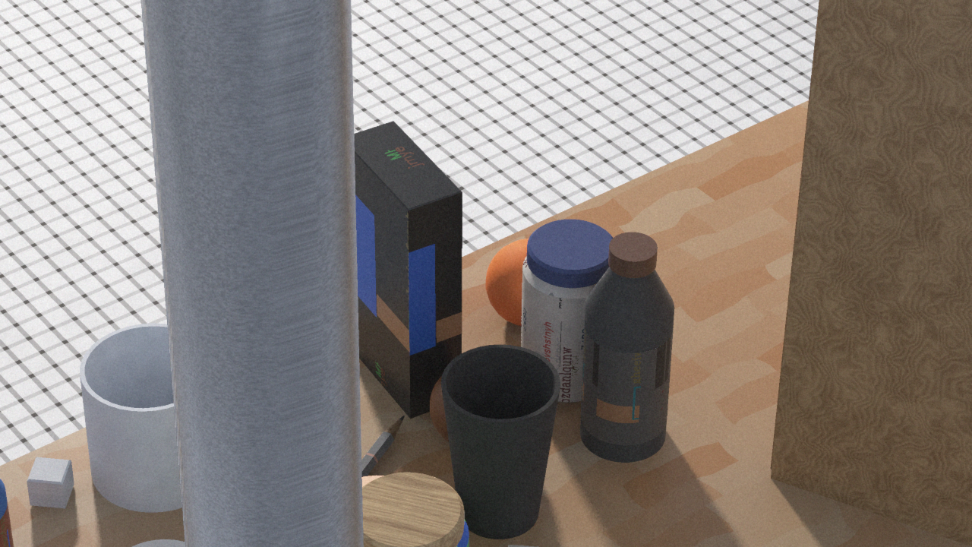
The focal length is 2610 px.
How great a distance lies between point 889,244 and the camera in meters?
1.531

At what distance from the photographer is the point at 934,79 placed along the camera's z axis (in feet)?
4.762

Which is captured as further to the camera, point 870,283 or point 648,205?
point 648,205

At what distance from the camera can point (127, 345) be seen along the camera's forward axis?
5.469 feet

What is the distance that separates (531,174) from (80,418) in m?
0.735

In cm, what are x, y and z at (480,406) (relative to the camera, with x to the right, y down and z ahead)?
(-0.4, 8.3, 163.5)

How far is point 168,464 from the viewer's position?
1629 mm

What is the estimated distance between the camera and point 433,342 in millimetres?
1693

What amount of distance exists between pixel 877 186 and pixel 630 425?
256 millimetres

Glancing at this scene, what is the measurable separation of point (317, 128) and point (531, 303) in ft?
2.518

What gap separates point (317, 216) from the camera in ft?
3.144

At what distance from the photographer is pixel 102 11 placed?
3794mm

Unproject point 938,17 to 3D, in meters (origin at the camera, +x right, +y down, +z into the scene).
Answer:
(0.248, -0.140, 1.427)

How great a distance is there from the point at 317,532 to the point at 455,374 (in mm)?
556

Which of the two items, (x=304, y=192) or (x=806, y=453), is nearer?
(x=304, y=192)

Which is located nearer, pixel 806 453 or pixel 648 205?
pixel 806 453

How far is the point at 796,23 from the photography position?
3.784 meters

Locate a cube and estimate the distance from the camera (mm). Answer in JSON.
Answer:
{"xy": [50, 482], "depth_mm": 1640}

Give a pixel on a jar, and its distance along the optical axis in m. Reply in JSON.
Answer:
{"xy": [561, 295], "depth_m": 1.675}
